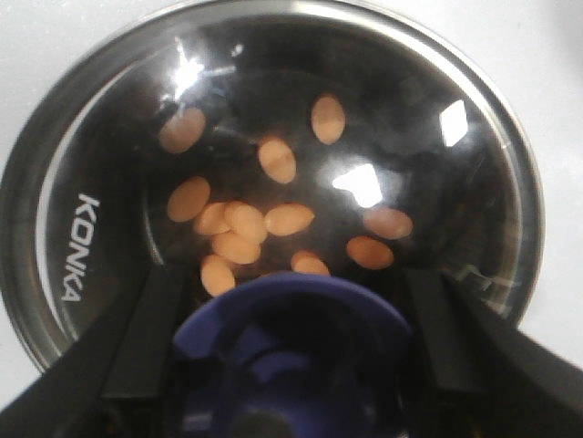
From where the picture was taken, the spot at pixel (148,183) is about 22.6 centimeters away.
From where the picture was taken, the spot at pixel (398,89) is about 20.7 centimeters away.
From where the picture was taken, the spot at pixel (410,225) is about 24.2 centimeters away.
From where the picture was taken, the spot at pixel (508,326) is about 8.4 centimeters away.
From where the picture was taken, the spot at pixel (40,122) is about 15.0 centimeters away.
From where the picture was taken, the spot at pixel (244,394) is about 9.4 centimeters away.
